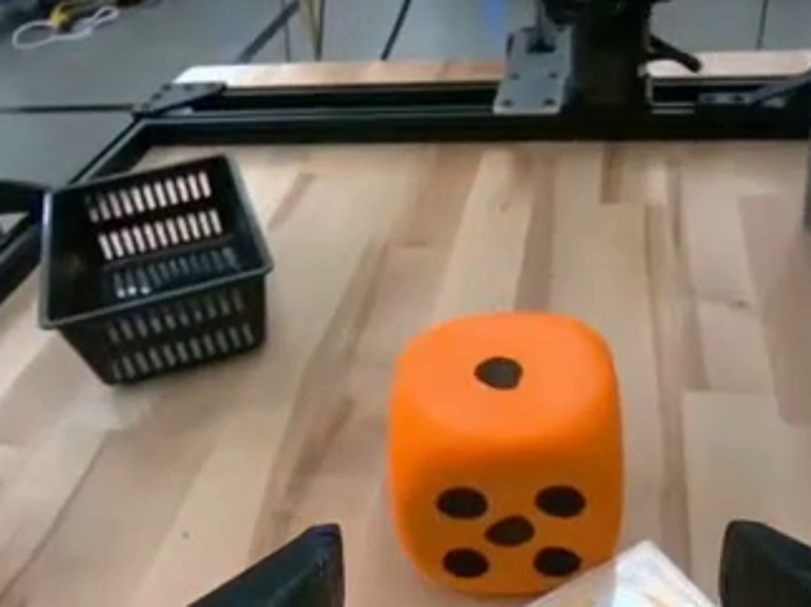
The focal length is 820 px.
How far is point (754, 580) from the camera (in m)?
0.095
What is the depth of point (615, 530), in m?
0.291
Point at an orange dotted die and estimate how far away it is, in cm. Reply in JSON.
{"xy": [502, 394], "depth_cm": 27.8}
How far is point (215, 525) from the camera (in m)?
0.351
